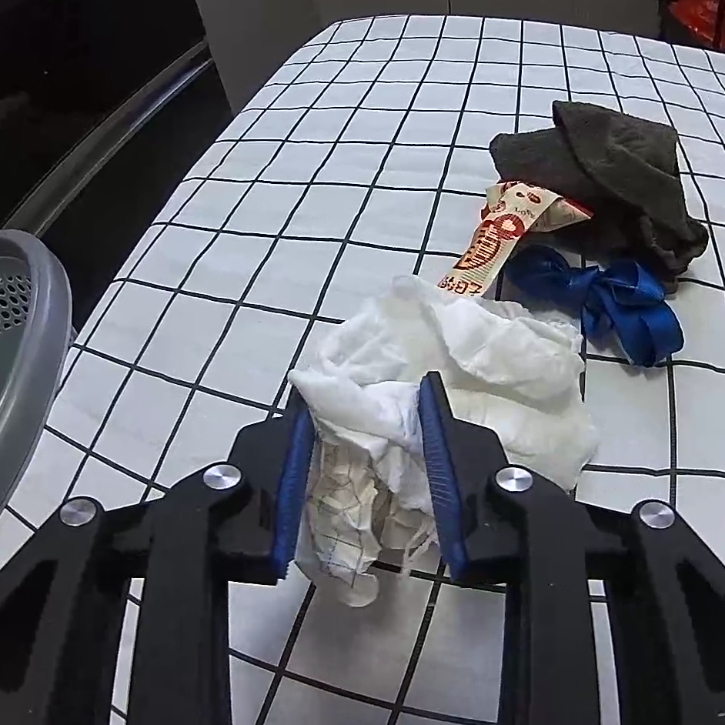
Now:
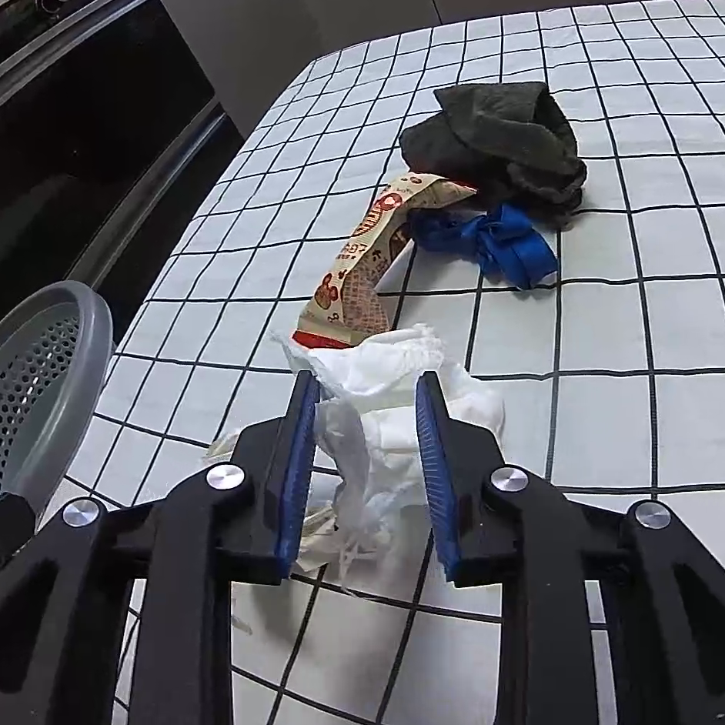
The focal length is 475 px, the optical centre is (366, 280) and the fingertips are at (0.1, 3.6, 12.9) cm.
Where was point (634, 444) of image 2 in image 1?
out of view
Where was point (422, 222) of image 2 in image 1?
[526, 256]
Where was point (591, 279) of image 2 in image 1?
[700, 364]
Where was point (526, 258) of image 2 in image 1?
[655, 332]
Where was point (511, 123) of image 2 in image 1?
[653, 169]
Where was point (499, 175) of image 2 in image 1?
[618, 219]
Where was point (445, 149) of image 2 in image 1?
[559, 172]
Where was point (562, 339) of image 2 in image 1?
[677, 430]
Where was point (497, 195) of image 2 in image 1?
[607, 241]
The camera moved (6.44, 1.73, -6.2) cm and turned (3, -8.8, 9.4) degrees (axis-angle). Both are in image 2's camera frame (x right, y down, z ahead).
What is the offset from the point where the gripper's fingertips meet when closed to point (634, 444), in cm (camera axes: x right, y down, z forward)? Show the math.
In image 1: out of view, so can't triangulate
Depth by eye: about 14.2 cm
Right of the camera: about 9.5 cm
Down from the camera: about 5.8 cm
Offset = (right, down, depth) - fingertips = (9.5, 5.8, 14.2) - (0.1, 3.6, 12.9) = (9.4, 2.2, 1.3) cm
Would closing now pinch that exact spot? no
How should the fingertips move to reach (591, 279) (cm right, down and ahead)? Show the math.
In image 1: (700, 364)
Lens distortion: too large to triangulate
Depth by eye: about 19.7 cm
Right of the camera: about 10.2 cm
Down from the camera: about 0.0 cm
Offset = (right, down, depth) - fingertips = (10.2, 0.0, 19.7) - (0.1, 3.6, 12.9) = (10.1, -3.6, 6.8) cm
Would closing now pinch that exact spot? no
